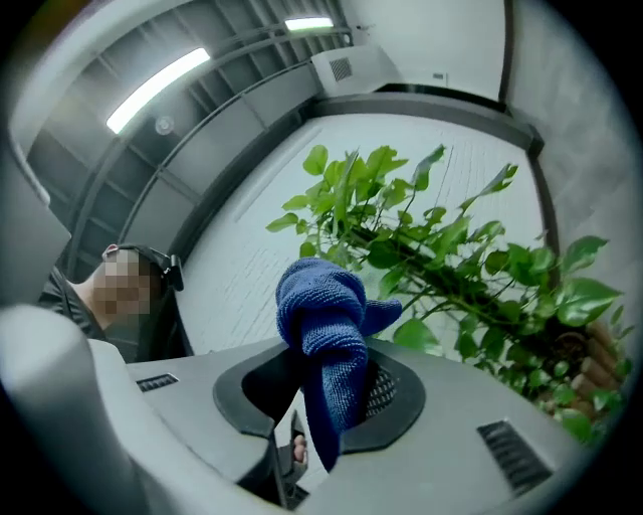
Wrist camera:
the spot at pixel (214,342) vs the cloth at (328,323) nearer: cloth at (328,323)
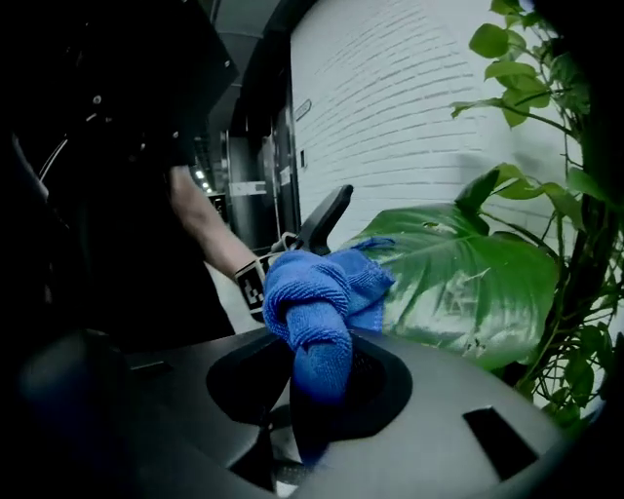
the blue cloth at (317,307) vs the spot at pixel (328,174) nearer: blue cloth at (317,307)
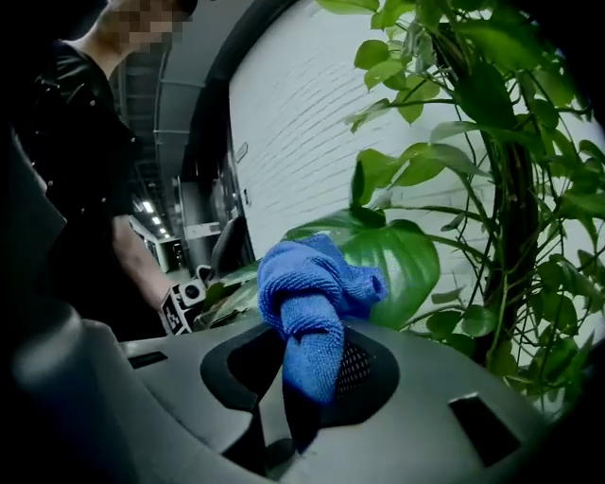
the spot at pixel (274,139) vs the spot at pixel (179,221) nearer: spot at pixel (274,139)
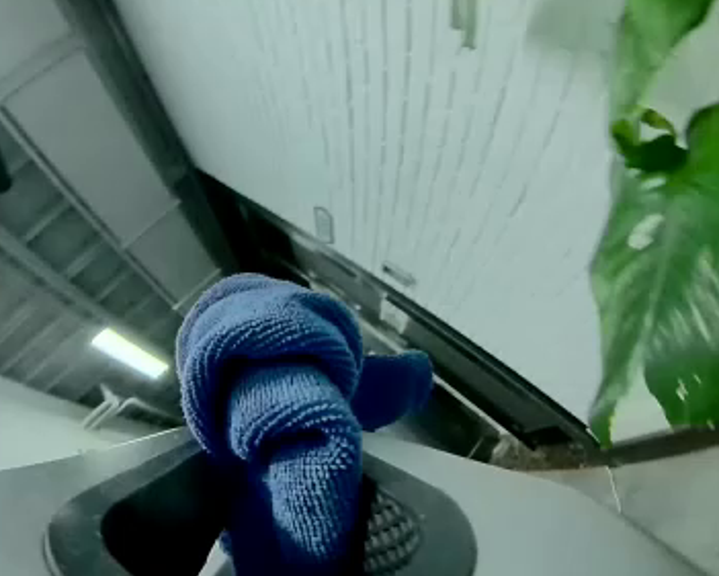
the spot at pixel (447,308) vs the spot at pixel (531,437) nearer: spot at pixel (447,308)
